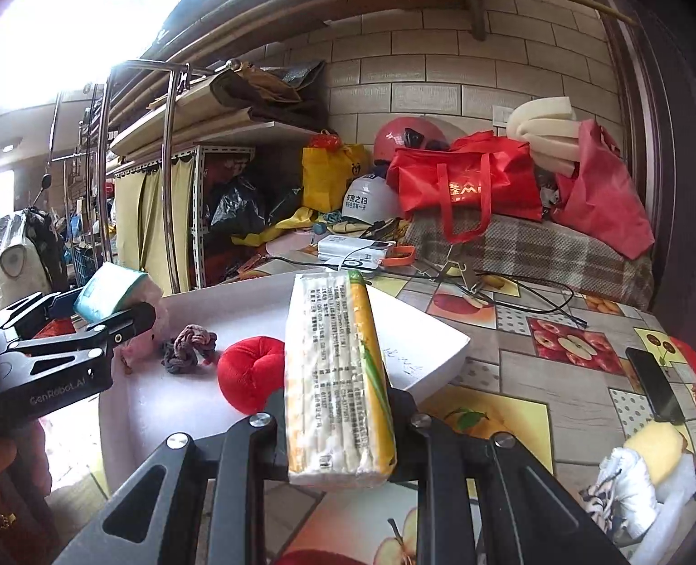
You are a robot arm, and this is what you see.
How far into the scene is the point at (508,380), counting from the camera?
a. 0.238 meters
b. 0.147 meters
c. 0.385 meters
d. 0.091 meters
a

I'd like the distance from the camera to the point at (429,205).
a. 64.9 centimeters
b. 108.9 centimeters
a

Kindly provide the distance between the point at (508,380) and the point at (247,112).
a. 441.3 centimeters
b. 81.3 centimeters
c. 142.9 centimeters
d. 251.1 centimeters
b

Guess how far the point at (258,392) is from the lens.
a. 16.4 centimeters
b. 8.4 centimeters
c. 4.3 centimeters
a

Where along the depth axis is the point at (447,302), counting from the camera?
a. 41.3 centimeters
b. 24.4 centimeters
a

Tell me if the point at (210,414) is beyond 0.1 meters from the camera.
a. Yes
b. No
a

